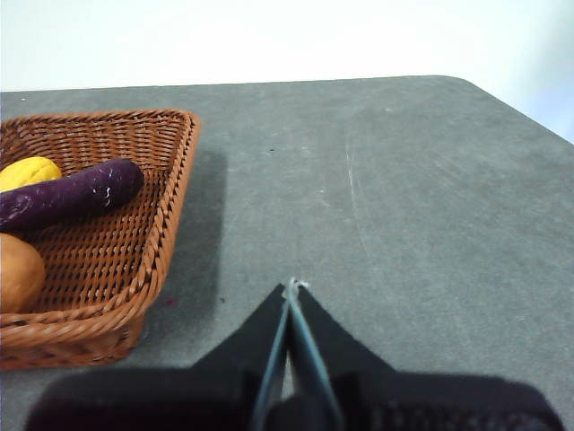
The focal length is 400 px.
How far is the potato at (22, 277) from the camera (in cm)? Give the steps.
Real size ≈ 4.1 cm
Edge pixels: (22, 241), (22, 308)
Size in pixels = 308 - 241 = 67 px
Depth = focal length × real size / size in pixels = 400 × 4.1 / 67 = 24.5 cm
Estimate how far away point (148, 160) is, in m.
0.42
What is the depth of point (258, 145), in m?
0.51
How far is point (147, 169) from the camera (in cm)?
41.7
